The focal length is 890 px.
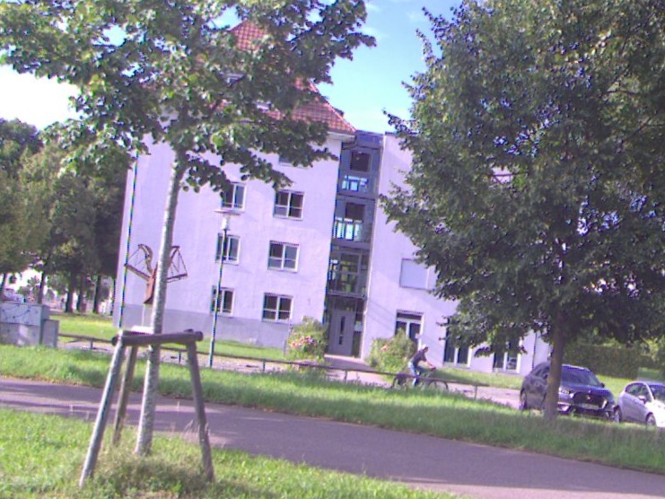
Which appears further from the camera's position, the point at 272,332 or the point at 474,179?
the point at 272,332

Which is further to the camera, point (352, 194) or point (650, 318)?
point (352, 194)

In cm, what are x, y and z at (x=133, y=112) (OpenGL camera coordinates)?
(-140, 93, -702)

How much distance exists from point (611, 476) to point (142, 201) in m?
40.9

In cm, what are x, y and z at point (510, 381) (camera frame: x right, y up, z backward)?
(834, -591, -4075)

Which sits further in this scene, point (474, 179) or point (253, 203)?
point (253, 203)

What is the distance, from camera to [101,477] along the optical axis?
22.3 feet

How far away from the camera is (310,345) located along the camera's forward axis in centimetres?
3874

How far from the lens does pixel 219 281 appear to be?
160 feet

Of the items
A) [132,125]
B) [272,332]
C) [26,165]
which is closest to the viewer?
[132,125]

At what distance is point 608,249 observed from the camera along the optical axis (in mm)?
13262

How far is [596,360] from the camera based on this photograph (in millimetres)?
49552

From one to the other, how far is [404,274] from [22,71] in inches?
1687

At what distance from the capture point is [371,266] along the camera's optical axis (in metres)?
49.5

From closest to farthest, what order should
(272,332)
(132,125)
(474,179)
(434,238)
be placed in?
(132,125) → (474,179) → (434,238) → (272,332)

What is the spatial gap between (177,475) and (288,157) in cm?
255

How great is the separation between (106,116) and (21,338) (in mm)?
19435

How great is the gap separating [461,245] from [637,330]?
328cm

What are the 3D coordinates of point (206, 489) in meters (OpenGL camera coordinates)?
(-0.97, -1.80, -7.02)

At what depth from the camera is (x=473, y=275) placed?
1468 centimetres

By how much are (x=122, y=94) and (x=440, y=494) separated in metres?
4.27

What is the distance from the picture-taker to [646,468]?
10992mm

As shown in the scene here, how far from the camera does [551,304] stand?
1318 cm
